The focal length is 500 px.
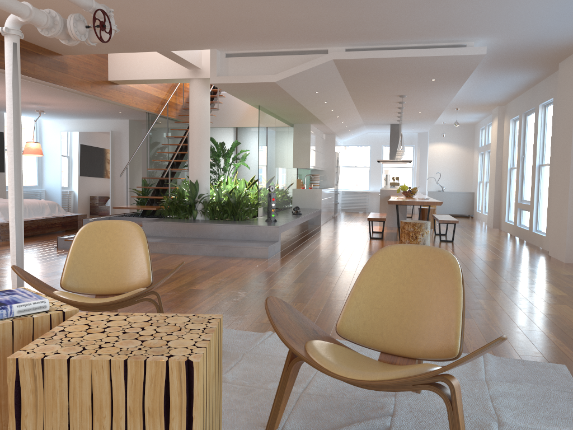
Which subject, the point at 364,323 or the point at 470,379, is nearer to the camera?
the point at 364,323

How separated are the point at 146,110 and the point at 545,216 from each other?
23.6ft

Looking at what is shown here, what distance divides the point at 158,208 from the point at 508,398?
656 cm

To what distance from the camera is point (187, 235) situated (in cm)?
727

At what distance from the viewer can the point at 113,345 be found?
5.02 ft

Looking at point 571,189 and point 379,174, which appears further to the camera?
point 379,174

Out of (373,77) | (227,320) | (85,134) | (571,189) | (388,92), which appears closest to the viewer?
(227,320)

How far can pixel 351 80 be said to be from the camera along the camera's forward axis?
749 cm

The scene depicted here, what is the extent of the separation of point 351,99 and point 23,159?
25.3ft

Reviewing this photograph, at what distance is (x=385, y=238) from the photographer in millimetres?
8831

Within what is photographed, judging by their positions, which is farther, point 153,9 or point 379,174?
point 379,174

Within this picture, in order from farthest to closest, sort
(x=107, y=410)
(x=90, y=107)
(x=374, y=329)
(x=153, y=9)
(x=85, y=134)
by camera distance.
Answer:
(x=85, y=134) > (x=90, y=107) > (x=153, y=9) > (x=374, y=329) > (x=107, y=410)

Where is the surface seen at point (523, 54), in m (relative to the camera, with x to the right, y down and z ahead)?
(3.09, -2.10, 6.47)

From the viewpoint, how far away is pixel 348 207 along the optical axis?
16.1m

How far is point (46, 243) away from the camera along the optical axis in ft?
24.6

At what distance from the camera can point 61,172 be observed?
11.8 m

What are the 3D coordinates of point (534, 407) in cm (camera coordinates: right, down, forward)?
(114, 89, 229)

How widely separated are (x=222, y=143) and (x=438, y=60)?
6.27 meters

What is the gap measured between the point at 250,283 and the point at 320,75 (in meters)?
3.27

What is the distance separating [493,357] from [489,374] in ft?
0.97

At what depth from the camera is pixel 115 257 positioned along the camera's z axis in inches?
129

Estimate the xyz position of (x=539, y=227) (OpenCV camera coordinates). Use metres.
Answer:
(4.24, 0.21, 8.33)

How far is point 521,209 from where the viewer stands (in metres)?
9.44
